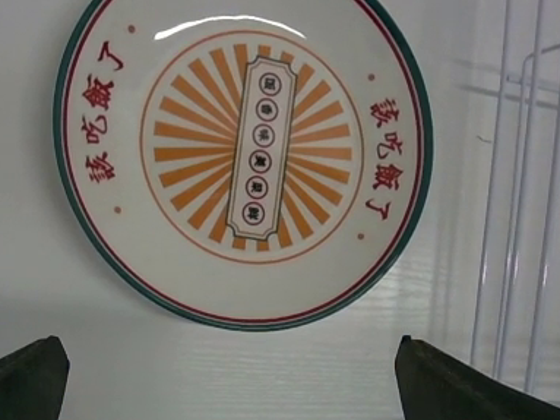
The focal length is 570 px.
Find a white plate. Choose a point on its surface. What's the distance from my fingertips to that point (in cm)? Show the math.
Where the fingertips would meet: at (227, 350), depth ≈ 14.9 cm
White plate: at (243, 110), depth ≈ 30.4 cm
Forward = object depth - fingertip depth = 30.4 - 14.9 = 15.5 cm
Right of the fingertips ≈ 0.1 cm
Down from the fingertips ≈ -10.8 cm
Total distance = √(forward² + right² + down²) = √(15.5² + 0.1² + (-10.8)²) = 18.9 cm
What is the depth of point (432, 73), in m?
0.342
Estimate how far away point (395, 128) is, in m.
0.320
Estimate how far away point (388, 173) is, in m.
0.321
